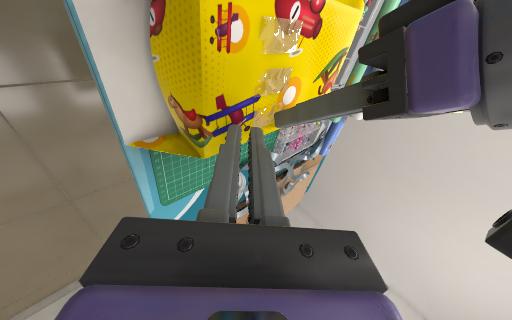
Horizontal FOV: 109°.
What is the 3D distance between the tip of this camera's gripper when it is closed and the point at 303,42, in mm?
104

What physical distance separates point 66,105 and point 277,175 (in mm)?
815

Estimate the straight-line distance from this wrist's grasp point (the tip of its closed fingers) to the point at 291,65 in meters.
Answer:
0.084

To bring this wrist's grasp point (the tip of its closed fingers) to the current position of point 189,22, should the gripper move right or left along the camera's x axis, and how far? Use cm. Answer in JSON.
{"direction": "left", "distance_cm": 2.9}

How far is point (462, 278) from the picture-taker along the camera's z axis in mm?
1382

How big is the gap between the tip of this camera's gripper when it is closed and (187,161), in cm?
9.9

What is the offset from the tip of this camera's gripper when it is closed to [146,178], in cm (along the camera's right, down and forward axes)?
(-11.1, 4.3, 3.8)

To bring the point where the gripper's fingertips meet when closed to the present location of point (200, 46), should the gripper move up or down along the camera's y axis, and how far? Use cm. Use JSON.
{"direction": "up", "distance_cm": 4.6}

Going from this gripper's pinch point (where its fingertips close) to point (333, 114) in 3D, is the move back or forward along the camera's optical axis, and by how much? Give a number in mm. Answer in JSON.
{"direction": "back", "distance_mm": 23}

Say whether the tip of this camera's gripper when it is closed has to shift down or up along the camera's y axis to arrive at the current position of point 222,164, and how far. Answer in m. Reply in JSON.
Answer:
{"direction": "down", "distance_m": 0.026}

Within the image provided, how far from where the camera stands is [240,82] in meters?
0.149

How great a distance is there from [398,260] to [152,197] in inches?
87.73

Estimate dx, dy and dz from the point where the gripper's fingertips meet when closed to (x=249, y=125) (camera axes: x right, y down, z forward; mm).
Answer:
(3, -12, 22)

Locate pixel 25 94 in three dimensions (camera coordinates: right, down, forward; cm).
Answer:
(-74.4, -21.2, 59.7)

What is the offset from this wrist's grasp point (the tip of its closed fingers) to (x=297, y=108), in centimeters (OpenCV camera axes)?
(4.8, -2.5, 0.6)

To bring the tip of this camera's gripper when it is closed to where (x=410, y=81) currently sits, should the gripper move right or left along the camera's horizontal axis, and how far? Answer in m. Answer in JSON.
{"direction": "right", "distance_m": 0.078}

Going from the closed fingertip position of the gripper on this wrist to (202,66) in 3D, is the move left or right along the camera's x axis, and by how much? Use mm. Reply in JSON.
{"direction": "left", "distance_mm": 25}

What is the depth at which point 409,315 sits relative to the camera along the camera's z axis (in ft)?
5.577

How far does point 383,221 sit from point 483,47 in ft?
6.581

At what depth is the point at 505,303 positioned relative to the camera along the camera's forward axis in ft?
4.113
